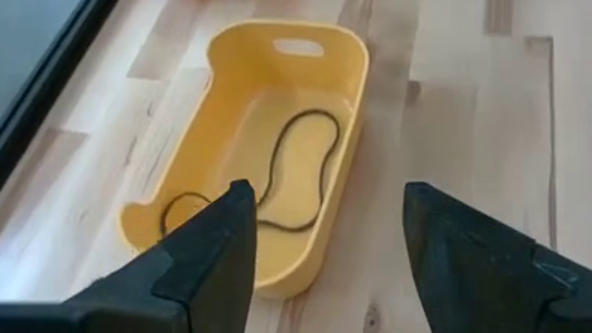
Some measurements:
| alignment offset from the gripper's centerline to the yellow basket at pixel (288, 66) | 1.0 centimeters to the left, then 2.2 centimeters down |
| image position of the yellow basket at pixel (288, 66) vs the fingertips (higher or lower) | higher |
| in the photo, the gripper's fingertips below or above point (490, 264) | above |
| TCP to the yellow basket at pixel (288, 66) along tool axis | 21.4 centimeters |
